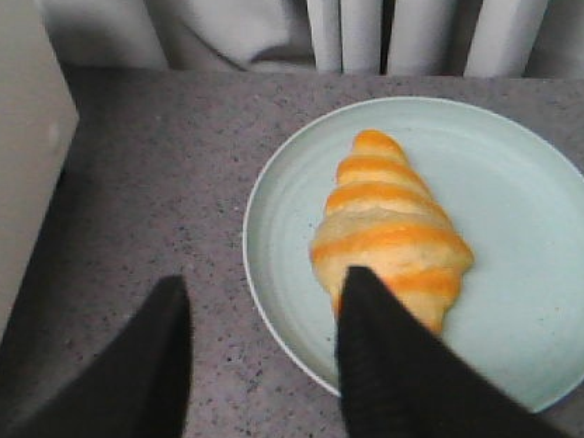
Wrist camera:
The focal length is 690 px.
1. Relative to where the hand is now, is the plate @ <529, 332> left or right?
Right.
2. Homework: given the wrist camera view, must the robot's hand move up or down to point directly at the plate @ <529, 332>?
Down.
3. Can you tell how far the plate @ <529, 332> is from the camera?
~36.5 centimeters.
